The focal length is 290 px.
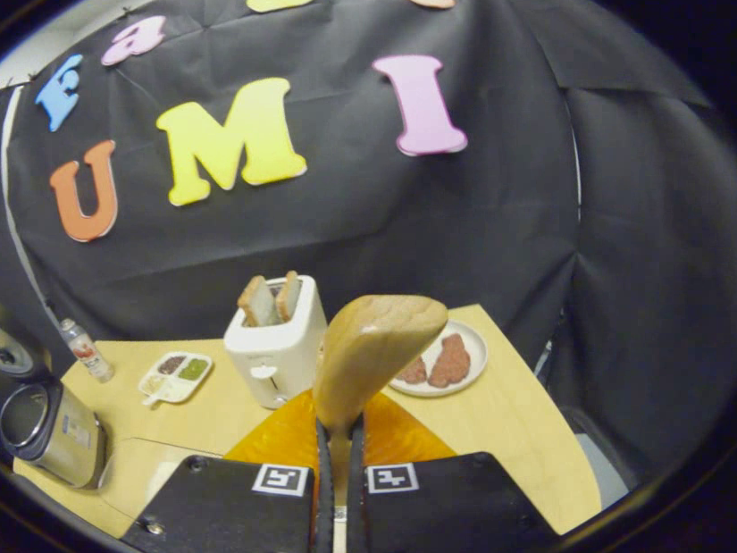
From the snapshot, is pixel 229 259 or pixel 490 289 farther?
pixel 490 289

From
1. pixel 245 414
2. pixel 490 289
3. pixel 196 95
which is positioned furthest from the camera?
pixel 490 289

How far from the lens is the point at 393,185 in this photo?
614 millimetres

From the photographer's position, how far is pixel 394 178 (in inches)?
23.96

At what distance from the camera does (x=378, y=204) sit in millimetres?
628

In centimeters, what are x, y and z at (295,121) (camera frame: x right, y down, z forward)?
(-15.4, -39.9, 54.6)

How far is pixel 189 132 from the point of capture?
51.2 cm

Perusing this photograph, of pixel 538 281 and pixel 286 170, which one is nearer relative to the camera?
pixel 286 170

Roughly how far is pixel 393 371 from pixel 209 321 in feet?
2.448

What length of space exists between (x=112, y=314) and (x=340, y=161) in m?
0.855

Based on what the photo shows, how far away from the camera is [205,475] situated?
0.053 meters

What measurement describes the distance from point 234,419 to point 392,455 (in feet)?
1.411

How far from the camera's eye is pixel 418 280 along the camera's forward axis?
71.1cm

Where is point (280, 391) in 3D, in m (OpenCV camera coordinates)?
(-0.128, 0.198, 0.386)

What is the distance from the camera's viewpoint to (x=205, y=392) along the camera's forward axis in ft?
1.467

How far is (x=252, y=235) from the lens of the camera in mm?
625

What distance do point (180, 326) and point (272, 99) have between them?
72.8cm

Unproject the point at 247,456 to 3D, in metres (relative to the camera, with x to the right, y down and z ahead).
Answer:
(-0.039, 0.072, 0.075)

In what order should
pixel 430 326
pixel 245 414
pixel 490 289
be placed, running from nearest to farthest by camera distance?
pixel 430 326 < pixel 245 414 < pixel 490 289

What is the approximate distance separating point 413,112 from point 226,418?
799mm

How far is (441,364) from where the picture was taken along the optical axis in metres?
0.451

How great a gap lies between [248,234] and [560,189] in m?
0.853

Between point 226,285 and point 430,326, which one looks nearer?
point 430,326
